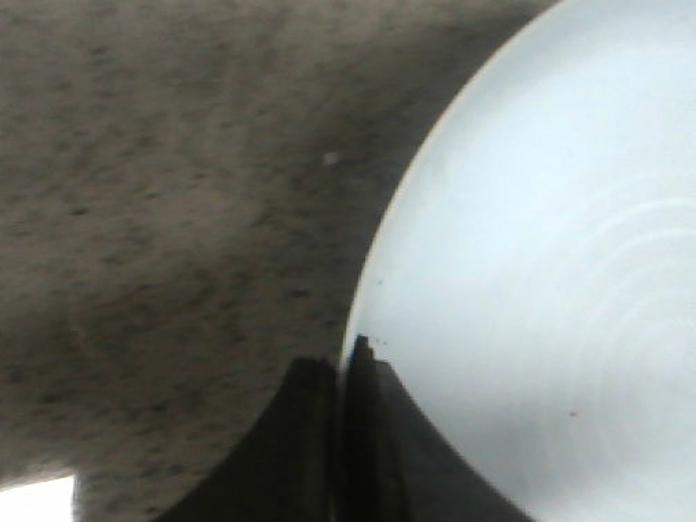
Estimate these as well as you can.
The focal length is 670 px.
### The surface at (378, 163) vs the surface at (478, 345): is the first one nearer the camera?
nope

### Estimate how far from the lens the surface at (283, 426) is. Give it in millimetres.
Roughly 95 mm.

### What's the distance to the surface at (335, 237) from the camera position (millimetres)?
187 mm or so.

